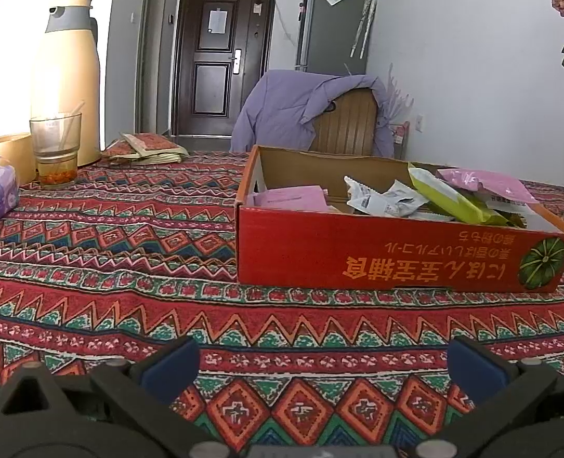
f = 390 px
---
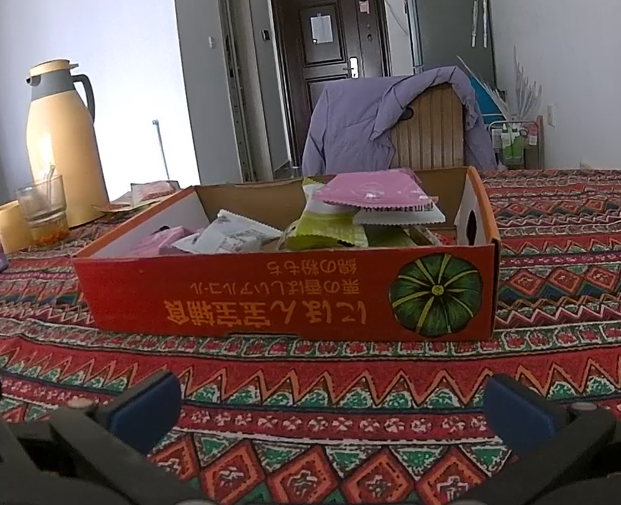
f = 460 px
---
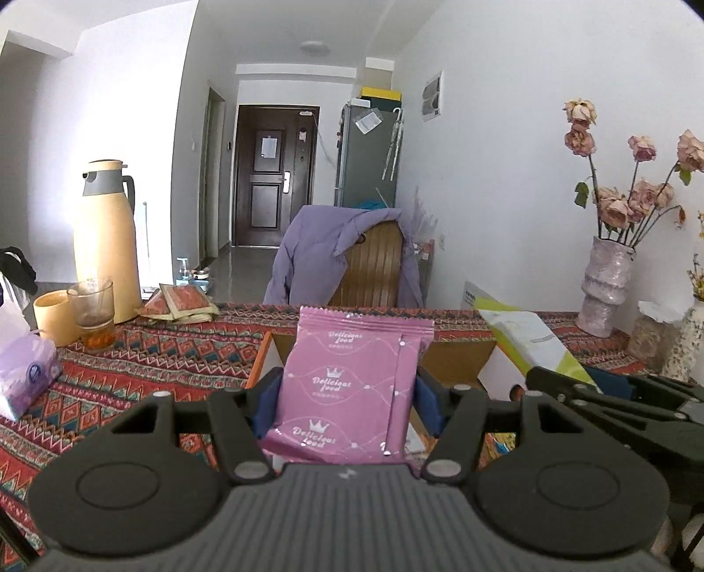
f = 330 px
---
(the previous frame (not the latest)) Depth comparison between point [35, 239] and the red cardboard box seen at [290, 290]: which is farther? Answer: point [35, 239]
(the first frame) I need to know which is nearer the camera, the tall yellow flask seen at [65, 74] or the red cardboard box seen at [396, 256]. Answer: red cardboard box
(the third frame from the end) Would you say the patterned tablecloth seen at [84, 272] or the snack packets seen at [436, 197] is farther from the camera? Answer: snack packets
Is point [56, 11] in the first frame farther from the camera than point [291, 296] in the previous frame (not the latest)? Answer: yes
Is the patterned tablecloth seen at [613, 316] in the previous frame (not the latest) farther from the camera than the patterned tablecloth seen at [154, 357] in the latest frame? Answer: no
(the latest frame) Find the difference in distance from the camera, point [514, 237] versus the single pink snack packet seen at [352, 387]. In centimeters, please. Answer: 111.6
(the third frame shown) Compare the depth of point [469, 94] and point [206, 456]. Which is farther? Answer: point [469, 94]
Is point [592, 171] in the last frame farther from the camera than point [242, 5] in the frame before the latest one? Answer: no
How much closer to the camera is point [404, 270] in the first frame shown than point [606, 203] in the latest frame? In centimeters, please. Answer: 17.1
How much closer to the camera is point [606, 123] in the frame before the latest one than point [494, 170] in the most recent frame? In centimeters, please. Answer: 19.1
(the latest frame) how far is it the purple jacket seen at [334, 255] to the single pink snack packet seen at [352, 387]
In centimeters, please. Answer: 110.6
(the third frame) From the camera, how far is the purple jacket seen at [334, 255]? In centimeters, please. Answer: 121.9
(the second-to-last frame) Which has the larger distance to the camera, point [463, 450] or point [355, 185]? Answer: point [355, 185]
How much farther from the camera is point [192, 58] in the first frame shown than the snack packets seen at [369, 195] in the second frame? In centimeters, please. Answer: 411.5
